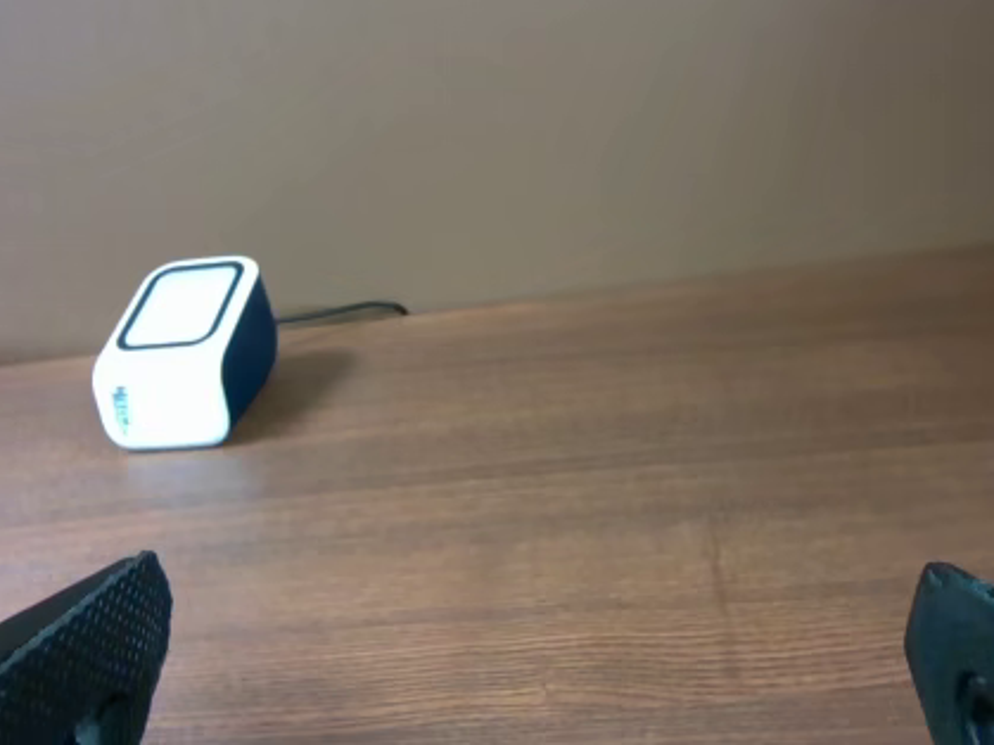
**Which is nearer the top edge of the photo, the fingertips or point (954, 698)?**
The fingertips

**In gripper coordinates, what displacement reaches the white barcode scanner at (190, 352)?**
Left by 22.1 cm, down by 15.0 cm, forward by 35.5 cm

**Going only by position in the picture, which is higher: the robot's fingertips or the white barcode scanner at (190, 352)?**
The white barcode scanner at (190, 352)

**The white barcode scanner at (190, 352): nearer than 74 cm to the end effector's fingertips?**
Yes

